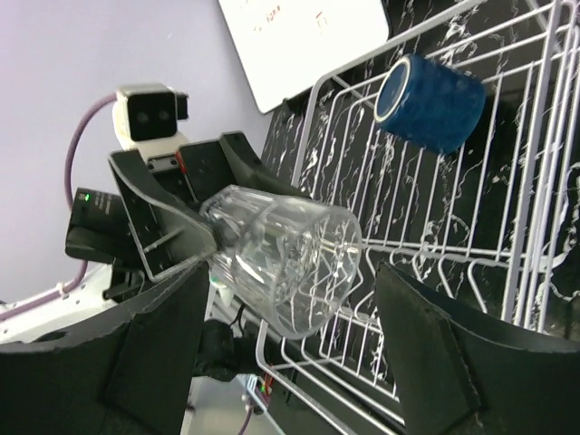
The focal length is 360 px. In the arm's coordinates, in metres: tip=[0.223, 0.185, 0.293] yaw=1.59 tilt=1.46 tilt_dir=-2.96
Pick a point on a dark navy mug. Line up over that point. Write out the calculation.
Dark navy mug: at (428, 104)
Going straight down, the gripper lands at: (568, 336)
Offset right in the image ~ -0.015 m
Offset up in the image ~ 0.218 m
Image right, in the arm's axes = (cos(yaw), sin(yaw)) = (cos(1.59), sin(1.59)) = (-0.019, 1.000)
Image up, in the arm's axes = (-sin(yaw), cos(yaw)) = (-1.000, -0.019)
Move = offset right * image right + offset up * image up = -0.015 * (-0.019, 1.000) + 0.218 * (-1.000, -0.019) = (-0.218, -0.019) m
New position = tip + move = (0.223, 0.185) + (-0.218, -0.019) = (0.005, 0.166) m
Distance to move = sqrt((-0.218)**2 + (-0.019)**2) = 0.219 m
Lined up before the move (within 0.02 m)? 0.219 >= 0.02, so no
